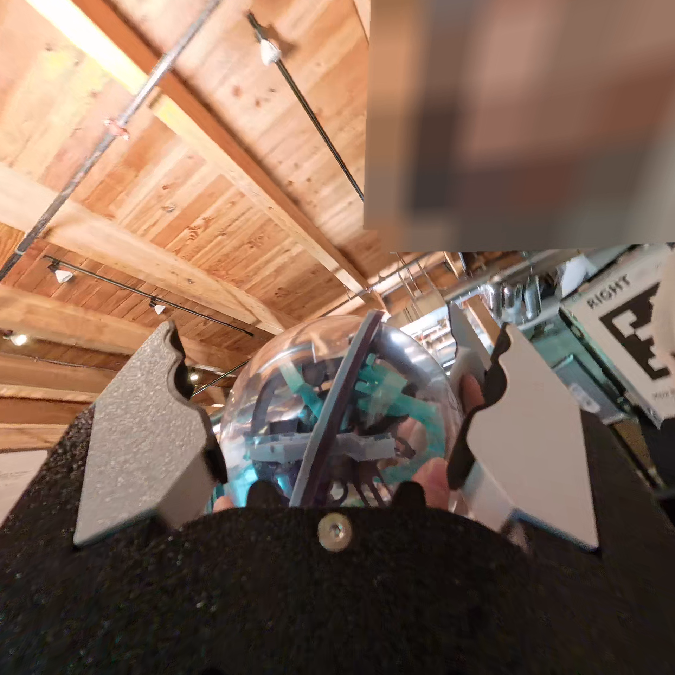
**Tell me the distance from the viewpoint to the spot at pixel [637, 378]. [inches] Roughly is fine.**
The spot at pixel [637, 378] sits about 23in away.

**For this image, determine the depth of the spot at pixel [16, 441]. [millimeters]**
Around 4777mm.

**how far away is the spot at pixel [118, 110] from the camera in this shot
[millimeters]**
Its depth is about 1825mm.

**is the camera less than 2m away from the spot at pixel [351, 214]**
no

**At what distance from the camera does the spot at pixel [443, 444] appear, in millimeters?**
It's roughly 139mm from the lens.

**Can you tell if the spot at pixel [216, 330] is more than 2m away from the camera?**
yes

